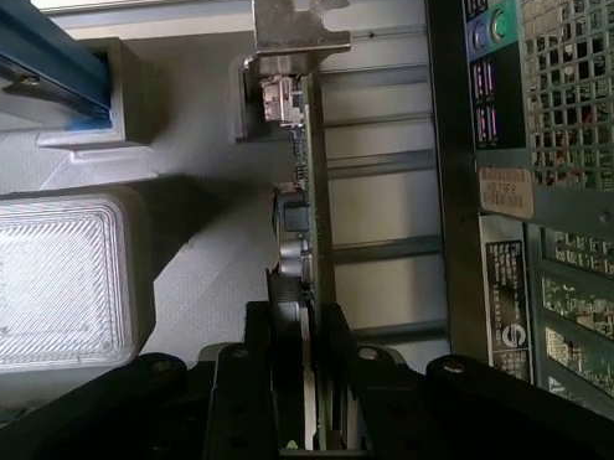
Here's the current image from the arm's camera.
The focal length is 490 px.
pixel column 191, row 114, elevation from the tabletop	0.0 cm
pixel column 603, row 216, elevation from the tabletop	8.8 cm
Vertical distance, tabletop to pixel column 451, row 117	1.6 cm
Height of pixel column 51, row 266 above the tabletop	14.4 cm
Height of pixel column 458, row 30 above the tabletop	1.8 cm
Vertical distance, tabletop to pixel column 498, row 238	1.5 cm
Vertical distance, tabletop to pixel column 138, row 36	0.0 cm
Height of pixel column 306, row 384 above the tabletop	8.3 cm
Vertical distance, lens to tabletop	22.2 cm
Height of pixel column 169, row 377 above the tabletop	12.5 cm
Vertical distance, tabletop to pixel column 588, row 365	1.8 cm
